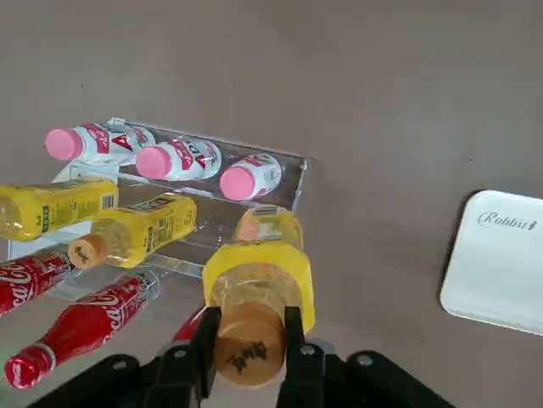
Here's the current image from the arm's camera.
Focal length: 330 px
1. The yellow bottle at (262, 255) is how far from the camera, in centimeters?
18.4 centimeters
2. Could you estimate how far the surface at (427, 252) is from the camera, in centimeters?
56.1 centimeters
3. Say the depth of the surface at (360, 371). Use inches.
3.8 inches
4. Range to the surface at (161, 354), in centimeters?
10.7 centimeters
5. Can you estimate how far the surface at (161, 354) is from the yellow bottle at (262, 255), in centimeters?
8.6 centimeters
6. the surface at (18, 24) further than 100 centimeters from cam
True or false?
False
